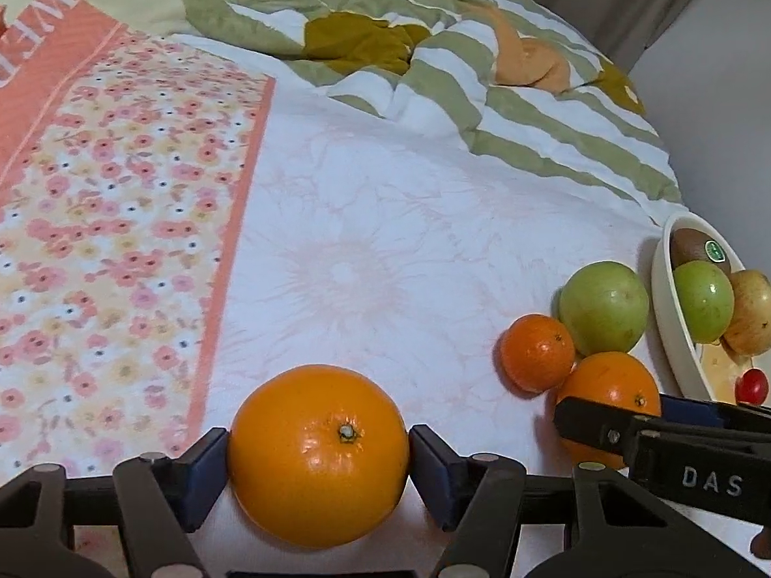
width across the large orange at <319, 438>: 5.2 cm.
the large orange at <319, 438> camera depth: 12.9 cm.
